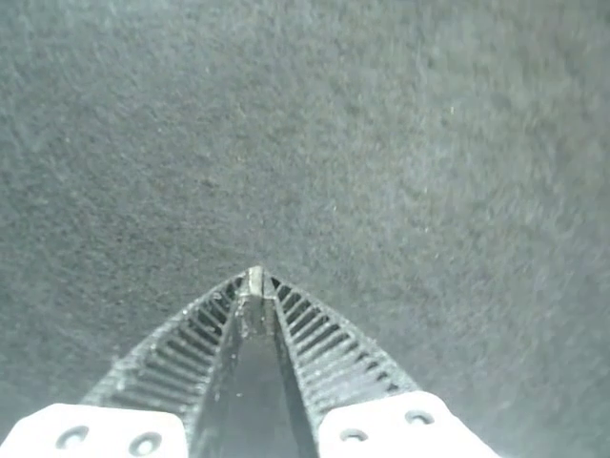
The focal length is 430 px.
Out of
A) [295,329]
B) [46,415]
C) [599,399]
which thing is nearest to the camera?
[46,415]

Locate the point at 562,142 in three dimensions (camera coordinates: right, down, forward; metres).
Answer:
(0.092, -0.028, 0.150)

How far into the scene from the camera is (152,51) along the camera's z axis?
0.139m

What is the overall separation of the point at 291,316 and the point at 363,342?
0.020 metres

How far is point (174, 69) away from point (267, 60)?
3.0 cm

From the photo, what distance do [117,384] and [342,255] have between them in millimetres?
76

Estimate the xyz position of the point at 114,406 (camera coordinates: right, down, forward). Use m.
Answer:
(-0.033, 0.033, 0.079)

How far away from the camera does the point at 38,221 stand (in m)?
0.131

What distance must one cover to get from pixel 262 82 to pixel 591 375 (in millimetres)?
145

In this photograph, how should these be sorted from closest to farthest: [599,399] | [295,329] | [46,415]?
1. [46,415]
2. [295,329]
3. [599,399]

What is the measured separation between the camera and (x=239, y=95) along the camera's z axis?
5.54 inches

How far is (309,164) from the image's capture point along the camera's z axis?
14.1 centimetres

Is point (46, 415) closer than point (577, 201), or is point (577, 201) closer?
point (46, 415)

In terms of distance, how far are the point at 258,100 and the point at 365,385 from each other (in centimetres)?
9.4

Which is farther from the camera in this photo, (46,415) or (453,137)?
(453,137)

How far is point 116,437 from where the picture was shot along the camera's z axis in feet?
0.232

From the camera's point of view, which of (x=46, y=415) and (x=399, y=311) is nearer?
(x=46, y=415)

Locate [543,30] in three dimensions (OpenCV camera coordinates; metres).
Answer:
(0.087, -0.068, 0.152)

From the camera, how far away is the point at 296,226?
138mm

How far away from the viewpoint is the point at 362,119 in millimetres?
144

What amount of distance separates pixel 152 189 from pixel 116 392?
6.9cm

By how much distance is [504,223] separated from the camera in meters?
0.145

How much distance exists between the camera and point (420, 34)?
14.8 centimetres
